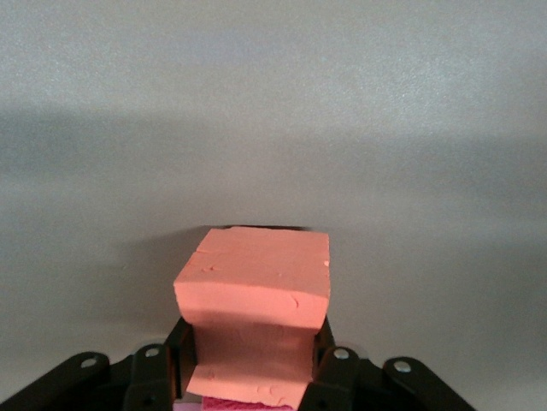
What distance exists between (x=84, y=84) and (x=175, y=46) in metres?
0.048

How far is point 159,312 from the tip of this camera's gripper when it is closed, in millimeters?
67

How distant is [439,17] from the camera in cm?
16.5

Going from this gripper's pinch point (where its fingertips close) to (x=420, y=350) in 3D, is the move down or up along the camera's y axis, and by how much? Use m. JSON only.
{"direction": "down", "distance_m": 0.033}

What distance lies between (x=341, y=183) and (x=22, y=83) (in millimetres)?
166

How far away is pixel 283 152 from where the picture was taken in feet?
0.581

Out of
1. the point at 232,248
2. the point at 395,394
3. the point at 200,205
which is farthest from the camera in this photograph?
the point at 200,205

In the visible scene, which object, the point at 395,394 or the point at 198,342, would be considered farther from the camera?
the point at 198,342

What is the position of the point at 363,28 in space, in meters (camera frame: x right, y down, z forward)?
(0.044, -0.090, 0.164)

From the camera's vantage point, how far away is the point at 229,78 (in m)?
0.165

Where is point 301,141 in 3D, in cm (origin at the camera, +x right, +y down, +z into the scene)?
(1.3, -3.6, 17.6)

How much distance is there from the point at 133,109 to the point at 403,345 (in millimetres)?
217

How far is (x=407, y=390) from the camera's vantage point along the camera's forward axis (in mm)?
95

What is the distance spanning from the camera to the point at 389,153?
0.182 m

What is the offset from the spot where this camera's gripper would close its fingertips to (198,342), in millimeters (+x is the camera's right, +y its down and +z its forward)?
(-23, -5, -23)

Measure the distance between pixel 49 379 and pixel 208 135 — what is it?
0.392 feet

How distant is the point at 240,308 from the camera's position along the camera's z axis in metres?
0.134

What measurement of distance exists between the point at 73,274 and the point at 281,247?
0.120m

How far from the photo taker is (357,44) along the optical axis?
6.51 inches

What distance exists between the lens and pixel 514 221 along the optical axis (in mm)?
200

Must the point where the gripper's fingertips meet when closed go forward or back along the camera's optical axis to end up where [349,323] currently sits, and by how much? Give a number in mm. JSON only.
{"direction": "forward", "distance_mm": 46}

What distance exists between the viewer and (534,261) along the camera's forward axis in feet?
0.688

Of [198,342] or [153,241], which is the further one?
[153,241]

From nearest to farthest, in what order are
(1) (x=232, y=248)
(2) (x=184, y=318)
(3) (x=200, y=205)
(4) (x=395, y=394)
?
1. (4) (x=395, y=394)
2. (2) (x=184, y=318)
3. (1) (x=232, y=248)
4. (3) (x=200, y=205)

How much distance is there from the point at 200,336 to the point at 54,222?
0.105 m

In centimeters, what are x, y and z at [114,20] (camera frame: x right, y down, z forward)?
(-7.6, -8.8, 15.3)

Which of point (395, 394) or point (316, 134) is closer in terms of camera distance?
point (395, 394)
